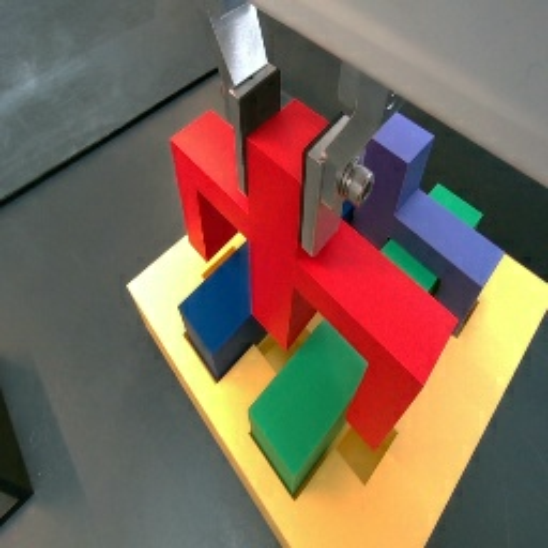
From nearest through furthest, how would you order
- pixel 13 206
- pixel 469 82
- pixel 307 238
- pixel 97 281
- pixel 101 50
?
pixel 469 82 → pixel 307 238 → pixel 97 281 → pixel 13 206 → pixel 101 50

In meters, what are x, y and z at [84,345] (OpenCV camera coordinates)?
(-0.164, 0.049, 0.298)

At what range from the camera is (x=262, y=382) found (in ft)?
0.723

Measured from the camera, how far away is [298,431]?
0.178 metres

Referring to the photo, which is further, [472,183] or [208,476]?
[472,183]

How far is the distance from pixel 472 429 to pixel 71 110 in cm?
48.0

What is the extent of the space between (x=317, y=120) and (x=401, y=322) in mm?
71

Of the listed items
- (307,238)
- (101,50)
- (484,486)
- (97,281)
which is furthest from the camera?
(101,50)

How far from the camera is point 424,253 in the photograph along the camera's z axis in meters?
0.220

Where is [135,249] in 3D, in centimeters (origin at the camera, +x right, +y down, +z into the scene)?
(-13.8, -1.9, 34.8)

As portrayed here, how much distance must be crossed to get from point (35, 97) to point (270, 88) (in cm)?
39.8

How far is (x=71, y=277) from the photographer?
13.15 inches

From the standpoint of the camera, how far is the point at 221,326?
8.24 inches

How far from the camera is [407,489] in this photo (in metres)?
0.187

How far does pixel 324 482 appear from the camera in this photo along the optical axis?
0.190m

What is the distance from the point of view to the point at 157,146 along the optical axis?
1.398 ft

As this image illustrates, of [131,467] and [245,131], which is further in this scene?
[131,467]

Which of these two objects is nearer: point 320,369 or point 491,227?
point 320,369

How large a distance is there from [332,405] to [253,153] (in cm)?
11.1

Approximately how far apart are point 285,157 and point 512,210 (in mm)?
288

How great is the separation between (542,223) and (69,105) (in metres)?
0.520

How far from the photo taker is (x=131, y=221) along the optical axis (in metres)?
0.366

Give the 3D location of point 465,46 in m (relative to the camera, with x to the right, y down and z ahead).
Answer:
(0.036, -0.031, 0.060)
